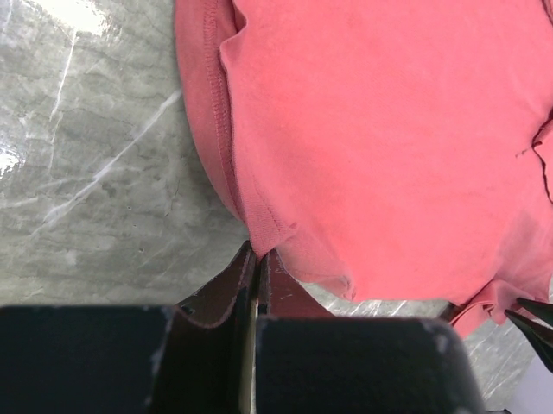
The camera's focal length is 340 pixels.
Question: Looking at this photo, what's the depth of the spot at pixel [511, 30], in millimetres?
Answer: Depth: 287 millimetres.

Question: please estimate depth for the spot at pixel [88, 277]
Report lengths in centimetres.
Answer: Maybe 18.0 centimetres.

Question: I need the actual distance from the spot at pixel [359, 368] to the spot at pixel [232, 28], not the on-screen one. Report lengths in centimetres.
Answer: Approximately 17.9 centimetres.

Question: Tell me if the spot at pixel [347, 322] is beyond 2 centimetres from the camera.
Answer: yes

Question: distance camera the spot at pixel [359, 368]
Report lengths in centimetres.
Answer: Depth: 3.0 centimetres.

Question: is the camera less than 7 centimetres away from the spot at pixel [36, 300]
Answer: no

